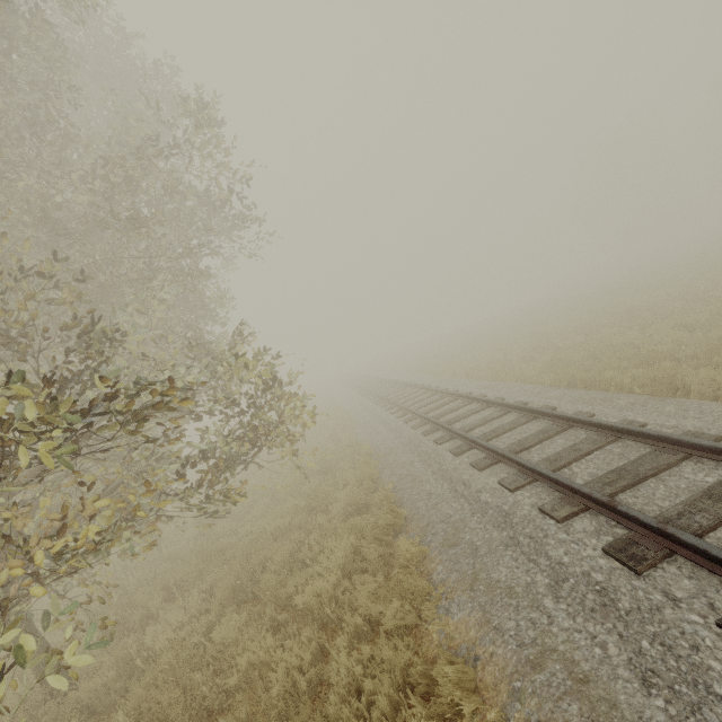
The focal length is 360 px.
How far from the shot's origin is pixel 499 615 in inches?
146

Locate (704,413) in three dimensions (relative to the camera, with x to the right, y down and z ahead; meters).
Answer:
(5.45, 0.83, 5.73)

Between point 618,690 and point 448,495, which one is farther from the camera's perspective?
point 448,495

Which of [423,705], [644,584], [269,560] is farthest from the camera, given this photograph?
[269,560]

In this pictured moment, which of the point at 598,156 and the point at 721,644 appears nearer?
the point at 721,644

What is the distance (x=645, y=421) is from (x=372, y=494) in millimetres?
5570

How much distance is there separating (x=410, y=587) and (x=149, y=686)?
373cm

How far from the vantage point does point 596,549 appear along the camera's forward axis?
3809 mm

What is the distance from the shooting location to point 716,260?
19.2m

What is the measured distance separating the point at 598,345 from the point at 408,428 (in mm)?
7775

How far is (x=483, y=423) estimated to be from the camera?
8.82 meters

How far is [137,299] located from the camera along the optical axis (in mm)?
6566

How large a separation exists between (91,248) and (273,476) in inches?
369

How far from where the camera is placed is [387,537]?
6477 mm

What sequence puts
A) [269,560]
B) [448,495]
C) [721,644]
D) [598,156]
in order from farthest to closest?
[598,156]
[269,560]
[448,495]
[721,644]

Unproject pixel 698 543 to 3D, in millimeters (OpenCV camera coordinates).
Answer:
(2932, 1581, 3133)

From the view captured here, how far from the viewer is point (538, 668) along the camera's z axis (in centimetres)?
306

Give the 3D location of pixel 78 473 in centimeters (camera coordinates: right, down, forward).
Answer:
(-265, 105, 338)

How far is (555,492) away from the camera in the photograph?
199 inches

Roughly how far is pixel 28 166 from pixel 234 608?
9107 mm

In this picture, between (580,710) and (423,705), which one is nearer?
(580,710)
